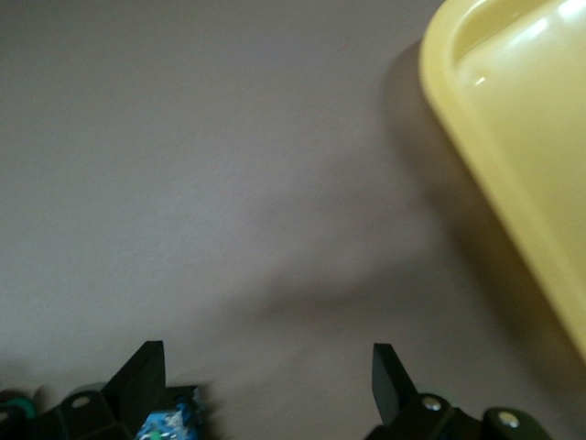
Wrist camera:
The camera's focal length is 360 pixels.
### How far must the jaws travel forward to reach the level of the yellow tray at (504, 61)?
~46 millimeters.

### If I wanted my jaws lined up with the yellow tray, how far would I slide sideways?
Right 127 millimeters.

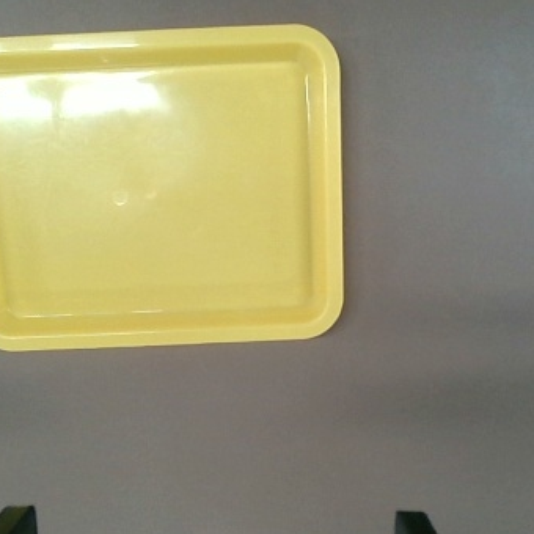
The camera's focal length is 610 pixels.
### How far must the jaws travel forward to reach the level of the yellow tray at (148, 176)?
~398 millimeters.

### If I wanted my jaws lined up with the yellow tray, how far would I slide sideways?
Left 87 millimeters.

